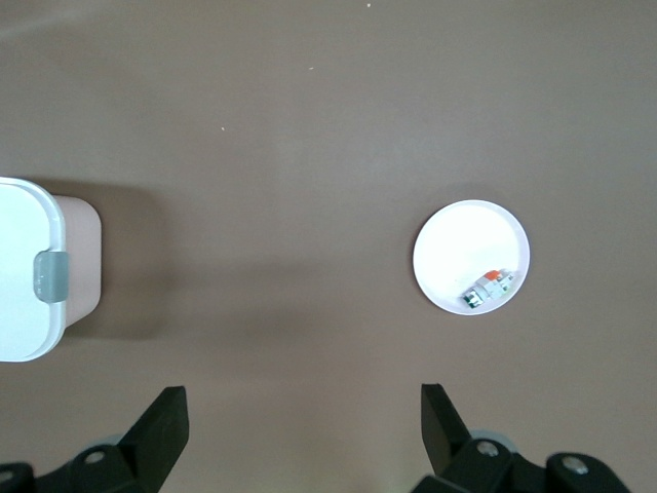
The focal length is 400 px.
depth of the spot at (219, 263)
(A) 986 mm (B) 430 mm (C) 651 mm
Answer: (C)
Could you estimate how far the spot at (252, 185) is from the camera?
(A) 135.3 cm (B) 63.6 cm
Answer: (B)
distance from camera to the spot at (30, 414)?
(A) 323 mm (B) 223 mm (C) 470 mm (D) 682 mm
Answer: (D)
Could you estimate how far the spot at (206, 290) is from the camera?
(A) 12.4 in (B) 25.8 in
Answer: (B)
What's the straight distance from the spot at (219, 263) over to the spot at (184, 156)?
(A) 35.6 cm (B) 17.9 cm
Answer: (B)
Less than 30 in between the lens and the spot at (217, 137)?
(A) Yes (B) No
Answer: (A)
